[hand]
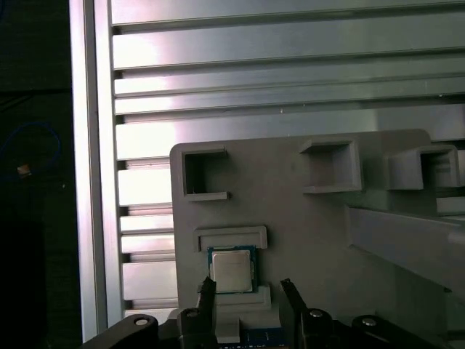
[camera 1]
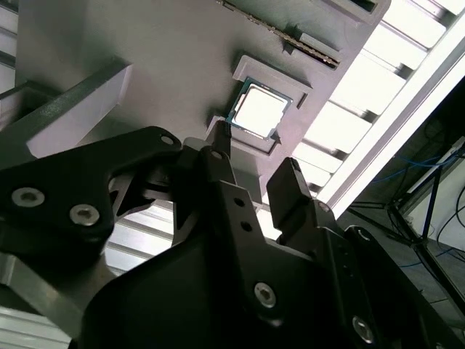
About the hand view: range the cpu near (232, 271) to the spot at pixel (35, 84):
50.5 inches.
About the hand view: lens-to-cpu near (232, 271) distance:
8.8 inches.
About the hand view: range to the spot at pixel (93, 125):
9.9 inches.
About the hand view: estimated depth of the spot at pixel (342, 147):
8.4 inches.
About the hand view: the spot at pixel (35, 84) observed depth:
44.6 inches.
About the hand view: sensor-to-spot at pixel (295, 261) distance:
9.3 inches.
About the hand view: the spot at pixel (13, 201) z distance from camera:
44.1 inches.
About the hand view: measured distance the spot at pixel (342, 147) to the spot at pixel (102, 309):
9.4 inches.
